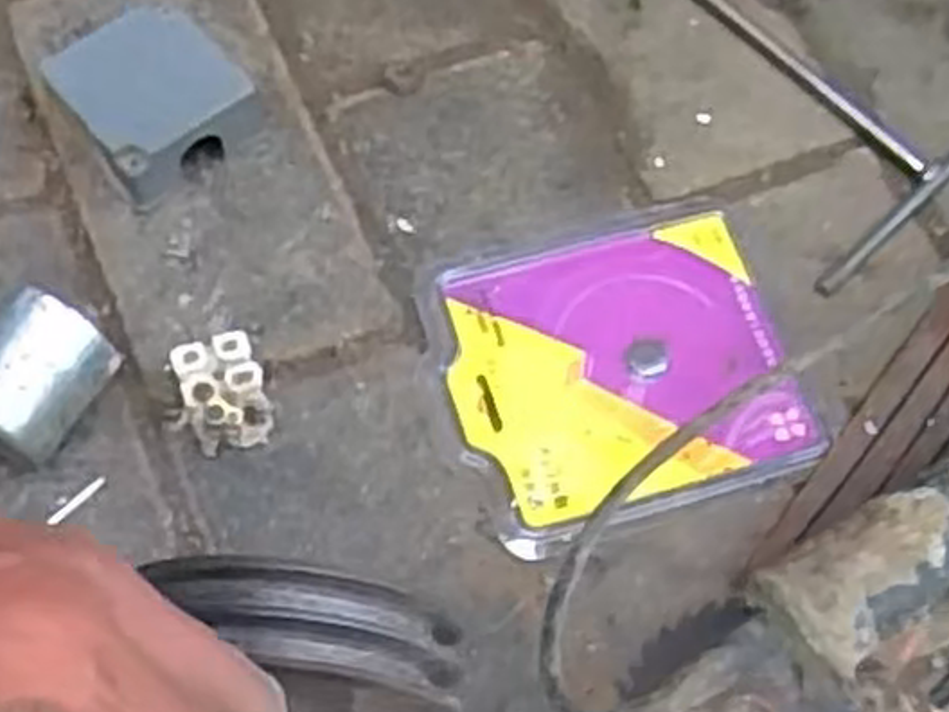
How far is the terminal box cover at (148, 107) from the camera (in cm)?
58.6
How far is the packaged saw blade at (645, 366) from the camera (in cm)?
57.3
